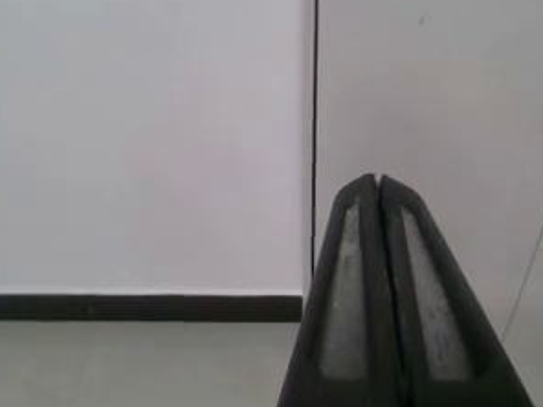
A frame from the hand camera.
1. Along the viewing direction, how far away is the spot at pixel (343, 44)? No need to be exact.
roughly 44 centimeters
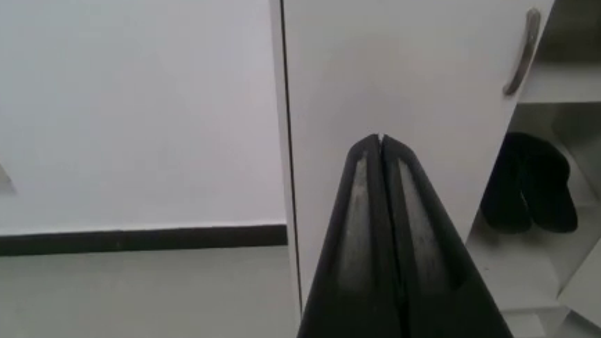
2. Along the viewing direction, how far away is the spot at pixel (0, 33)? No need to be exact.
roughly 66 centimeters
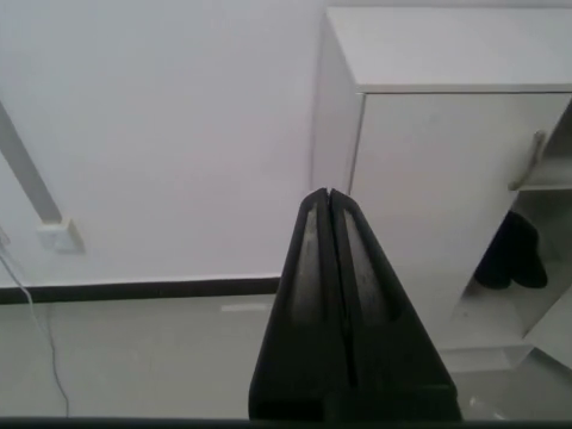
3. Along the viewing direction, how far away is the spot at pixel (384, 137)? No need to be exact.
roughly 40 centimeters
